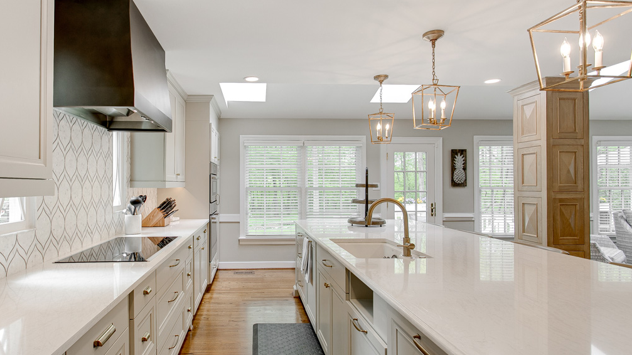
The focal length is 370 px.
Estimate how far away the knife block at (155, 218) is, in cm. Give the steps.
Endpoints: (142, 220), (169, 220)
Real size ≈ 26.3 cm
Size in the image = 169 - 142 = 27 px
Distance from the camera = focal length * real size / size in the image = 370 * 26.3 / 27 = 360.4 cm
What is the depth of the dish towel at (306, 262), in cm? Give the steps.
Endpoints: (307, 237), (306, 281)
Real size ≈ 36.1 cm
Size in the image = sqrt((307 - 306)^2 + (281 - 237)^2) = 44 px
Distance from the camera = focal length * real size / size in the image = 370 * 36.1 / 44 = 303.6 cm
